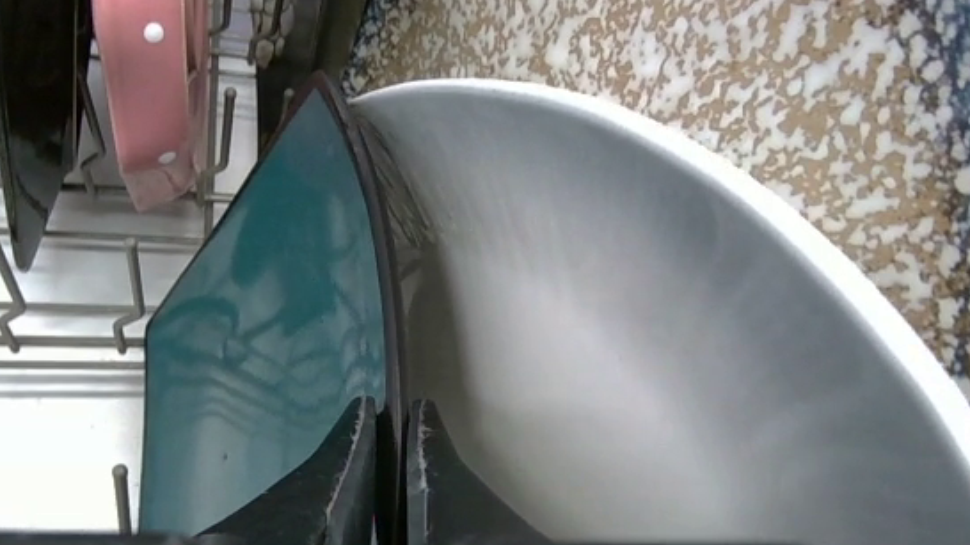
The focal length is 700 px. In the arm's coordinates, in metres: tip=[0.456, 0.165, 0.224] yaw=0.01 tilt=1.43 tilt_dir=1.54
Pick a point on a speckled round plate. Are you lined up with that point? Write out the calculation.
Speckled round plate: pixel (812, 38)
Going straight down, the gripper lands at: (395, 417)
Offset right in the picture ≈ 0.070 m
Offset up in the picture ≈ 0.061 m
Picture right, in the arm's axes = (cos(yaw), sin(yaw)) = (cos(0.01), sin(0.01)) = (1.000, 0.010)
Picture up, in the arm's axes = (-sin(yaw), cos(yaw)) = (-0.010, 1.000)
Move = offset right * picture right + offset up * picture up = 0.070 * (1.000, 0.010) + 0.061 * (-0.010, 1.000) = (0.069, 0.062) m
Target = tip + move = (0.456, 0.165) + (0.069, 0.062) = (0.525, 0.227) m
Distance to move = sqrt(0.069^2 + 0.062^2) = 0.093 m
Lined up (within 0.02 m)? 0.093 >= 0.02, so no
